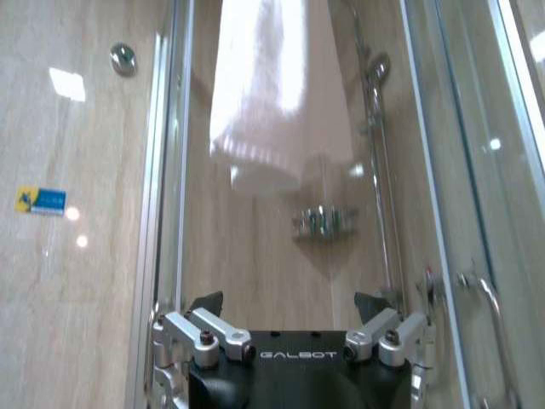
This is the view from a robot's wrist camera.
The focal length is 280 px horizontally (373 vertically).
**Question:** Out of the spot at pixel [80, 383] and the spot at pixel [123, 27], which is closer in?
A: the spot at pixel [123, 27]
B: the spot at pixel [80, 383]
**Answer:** B

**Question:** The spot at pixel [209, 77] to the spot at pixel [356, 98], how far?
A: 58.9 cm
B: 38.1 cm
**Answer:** A

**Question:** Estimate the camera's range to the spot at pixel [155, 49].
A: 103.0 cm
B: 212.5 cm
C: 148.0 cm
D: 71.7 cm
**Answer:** A

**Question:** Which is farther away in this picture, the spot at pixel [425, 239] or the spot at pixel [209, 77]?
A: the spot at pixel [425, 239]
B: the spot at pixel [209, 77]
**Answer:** B

